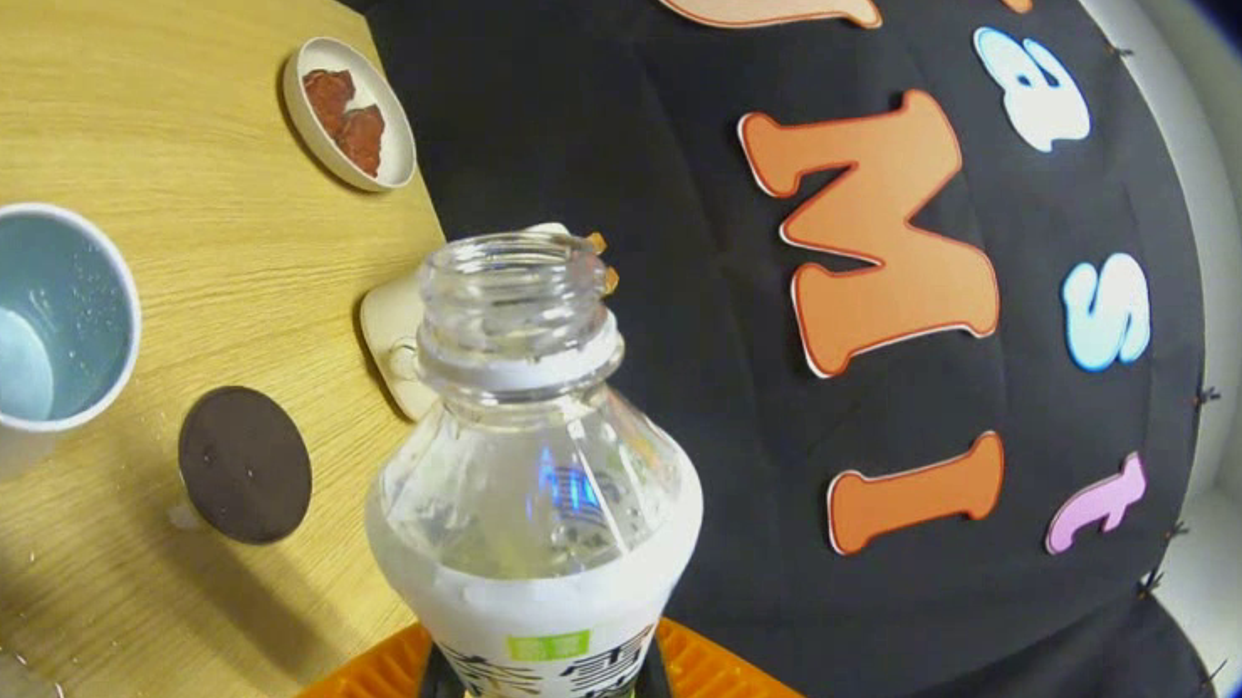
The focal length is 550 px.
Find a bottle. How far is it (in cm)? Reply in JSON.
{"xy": [536, 507], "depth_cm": 8.0}
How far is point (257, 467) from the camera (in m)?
0.283
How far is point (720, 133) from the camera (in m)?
0.526
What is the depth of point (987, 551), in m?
0.624
